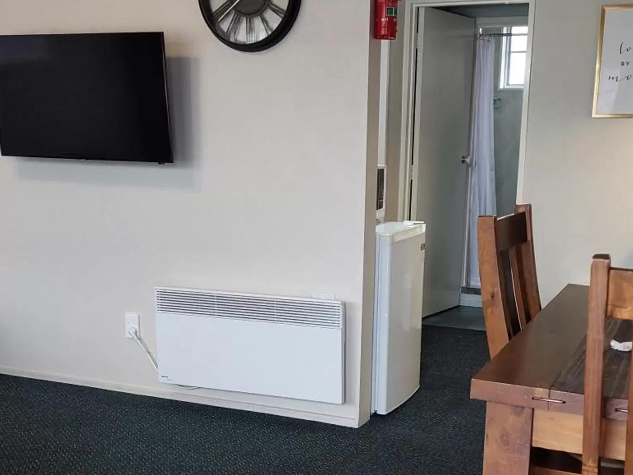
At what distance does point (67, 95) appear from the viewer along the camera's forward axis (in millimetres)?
3893

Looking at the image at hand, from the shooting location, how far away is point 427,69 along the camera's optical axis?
539 centimetres

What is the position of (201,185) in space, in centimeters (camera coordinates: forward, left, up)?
(383, 51, 23)

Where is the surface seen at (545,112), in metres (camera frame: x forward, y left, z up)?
(4.85, -1.31, 0.71)

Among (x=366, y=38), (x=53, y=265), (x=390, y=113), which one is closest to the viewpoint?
(x=366, y=38)

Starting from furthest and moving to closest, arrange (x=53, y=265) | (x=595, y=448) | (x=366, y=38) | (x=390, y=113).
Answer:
(x=390, y=113) > (x=53, y=265) > (x=366, y=38) > (x=595, y=448)

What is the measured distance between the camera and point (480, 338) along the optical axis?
5.23m

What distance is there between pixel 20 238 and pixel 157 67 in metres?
1.25

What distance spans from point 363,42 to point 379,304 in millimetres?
1096

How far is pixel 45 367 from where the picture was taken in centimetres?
435

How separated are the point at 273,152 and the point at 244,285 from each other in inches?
23.9

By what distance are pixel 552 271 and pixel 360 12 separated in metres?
2.18

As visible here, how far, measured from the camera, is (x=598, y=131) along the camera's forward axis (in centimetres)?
472

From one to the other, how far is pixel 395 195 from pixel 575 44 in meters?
1.38

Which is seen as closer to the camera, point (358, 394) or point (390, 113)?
point (358, 394)

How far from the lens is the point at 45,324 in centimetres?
429

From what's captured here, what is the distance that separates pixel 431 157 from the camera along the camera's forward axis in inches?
220

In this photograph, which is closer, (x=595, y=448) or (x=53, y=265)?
(x=595, y=448)

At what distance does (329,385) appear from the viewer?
11.7 ft

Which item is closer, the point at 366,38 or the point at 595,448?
the point at 595,448

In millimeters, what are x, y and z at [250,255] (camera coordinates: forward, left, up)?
(3790, 292, -83)

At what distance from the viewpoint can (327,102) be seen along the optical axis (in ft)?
11.7

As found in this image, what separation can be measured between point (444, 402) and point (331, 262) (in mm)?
937
